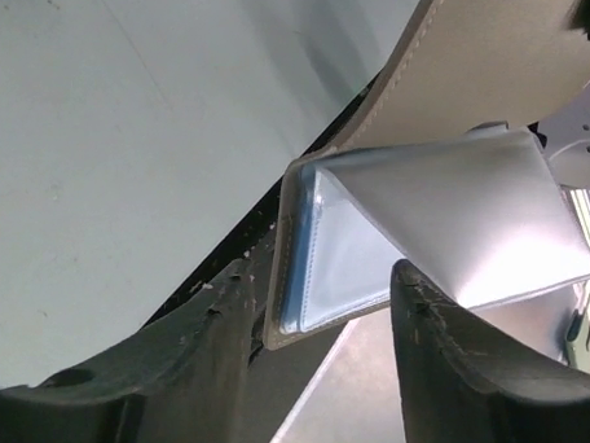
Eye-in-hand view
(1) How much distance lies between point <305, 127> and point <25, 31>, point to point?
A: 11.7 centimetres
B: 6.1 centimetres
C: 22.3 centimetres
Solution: C
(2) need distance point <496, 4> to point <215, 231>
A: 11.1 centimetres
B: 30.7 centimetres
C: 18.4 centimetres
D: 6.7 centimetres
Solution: B
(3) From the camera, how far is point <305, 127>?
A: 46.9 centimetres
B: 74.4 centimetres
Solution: A
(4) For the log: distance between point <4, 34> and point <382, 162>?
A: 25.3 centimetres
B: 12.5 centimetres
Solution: A
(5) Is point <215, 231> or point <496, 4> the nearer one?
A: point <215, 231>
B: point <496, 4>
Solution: B
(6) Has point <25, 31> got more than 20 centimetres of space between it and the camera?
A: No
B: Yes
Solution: B
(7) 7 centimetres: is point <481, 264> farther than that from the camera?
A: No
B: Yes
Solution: B
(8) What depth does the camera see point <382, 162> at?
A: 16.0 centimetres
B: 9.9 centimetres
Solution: A
